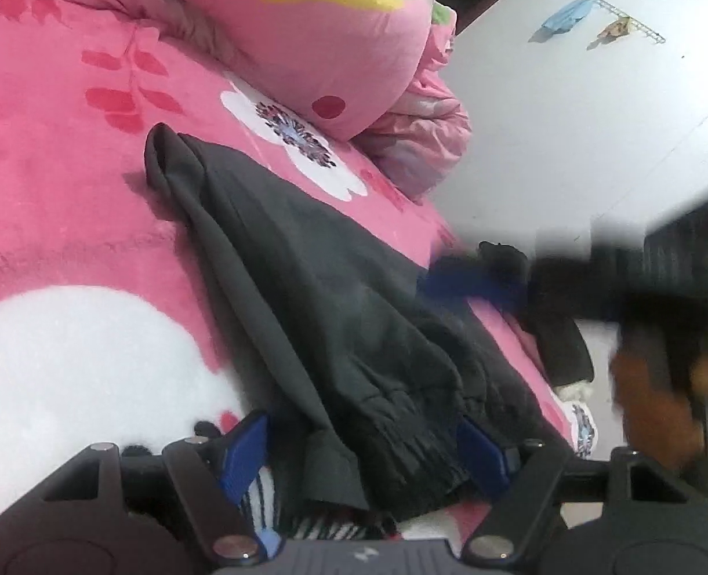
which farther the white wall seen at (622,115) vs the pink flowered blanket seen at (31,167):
white wall
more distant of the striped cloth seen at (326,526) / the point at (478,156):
point at (478,156)
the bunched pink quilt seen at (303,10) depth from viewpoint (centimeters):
45.1
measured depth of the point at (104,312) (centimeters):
13.8
